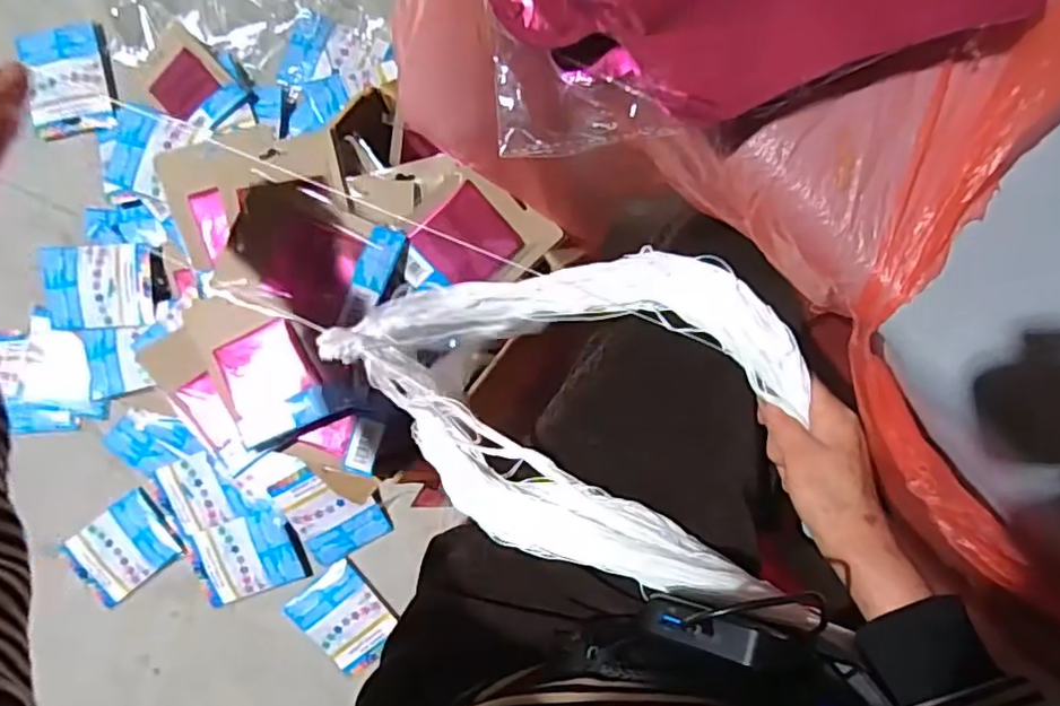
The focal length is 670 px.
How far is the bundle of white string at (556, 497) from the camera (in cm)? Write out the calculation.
Edges: (318, 354), (800, 354)
Actual span ≈ 32.7 cm
Span in pixels = 800 - 318 = 482 px
Distance from the camera = focal length · actual span / span in pixels = 670 · 32.7 / 482 = 45.5 cm
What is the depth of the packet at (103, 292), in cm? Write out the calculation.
Edges: (41, 285), (152, 285)
Actual span ≈ 15.7 cm
Span in pixels = 152 - 41 = 111 px
Distance from the camera = focal length · actual span / span in pixels = 670 · 15.7 / 111 = 94.8 cm
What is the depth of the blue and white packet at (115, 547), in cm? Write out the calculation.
Edges: (79, 578), (163, 515)
Actual span ≈ 15.5 cm
Span in pixels = √((163 - 79)² + (578 - 515)²) = 105 px
Distance from the camera = focal length · actual span / span in pixels = 670 · 15.5 / 105 = 98.9 cm
